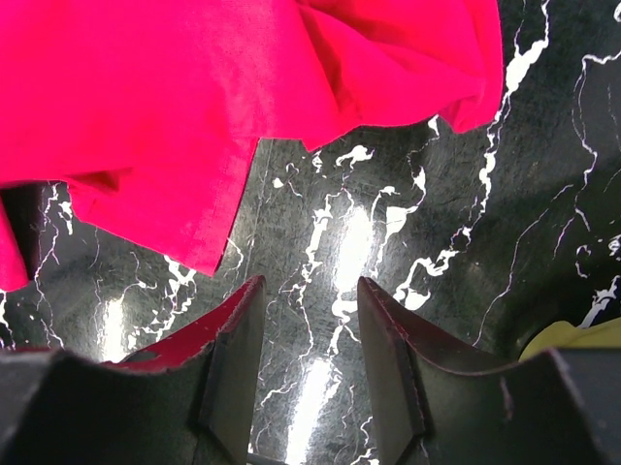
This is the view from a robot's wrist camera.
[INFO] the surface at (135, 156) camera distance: 246 millimeters
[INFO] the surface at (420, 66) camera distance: 186 millimeters
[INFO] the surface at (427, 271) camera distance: 256 millimeters
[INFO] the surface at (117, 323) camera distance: 314 millimeters
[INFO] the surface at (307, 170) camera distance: 243 millimeters
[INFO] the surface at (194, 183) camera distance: 256 millimeters
